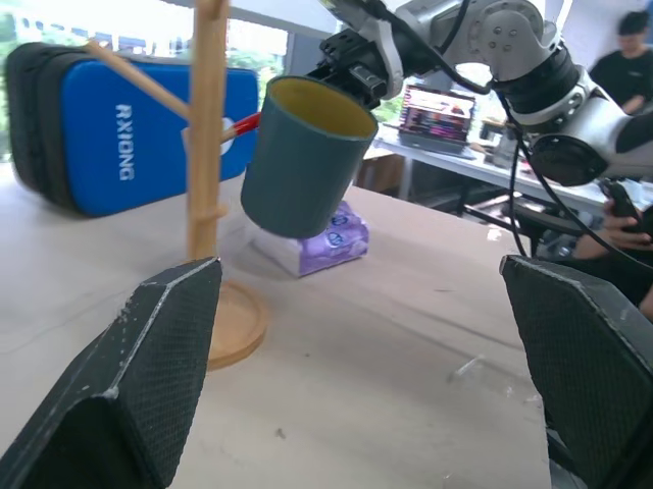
By my estimate, the spot at [221, 118] is 25.6 cm from the camera.
The spot at [290, 137] sits 27.4 cm from the camera.
Looking at the spot at [181, 350] and the spot at [98, 306], the one further back is the spot at [98, 306].
The depth of the spot at [136, 166] is 50.0 cm.
